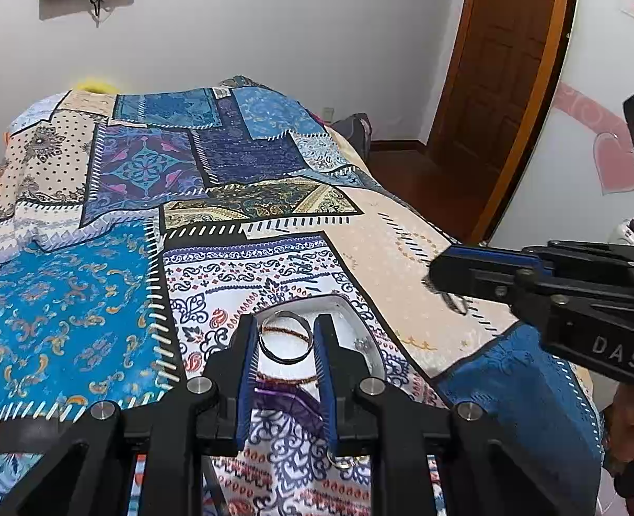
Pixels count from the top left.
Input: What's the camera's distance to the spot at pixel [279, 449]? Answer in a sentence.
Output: Measured from the camera, the spot at pixel [279, 449] is 6.6 inches away.
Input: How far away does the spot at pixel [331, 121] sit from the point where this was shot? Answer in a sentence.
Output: Measured from the camera, the spot at pixel [331, 121] is 67.9 inches away.
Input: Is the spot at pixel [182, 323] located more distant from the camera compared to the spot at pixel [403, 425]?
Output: Yes.
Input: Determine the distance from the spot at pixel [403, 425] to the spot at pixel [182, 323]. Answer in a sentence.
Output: A string stretched from the spot at pixel [403, 425] to the spot at pixel [182, 323] would measure 7.9 inches.
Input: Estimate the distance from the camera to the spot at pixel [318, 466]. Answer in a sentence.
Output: The distance between the lens and the spot at pixel [318, 466] is 6.4 inches.
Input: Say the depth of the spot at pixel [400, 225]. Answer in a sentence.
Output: Looking through the camera, the spot at pixel [400, 225] is about 15.6 inches away.
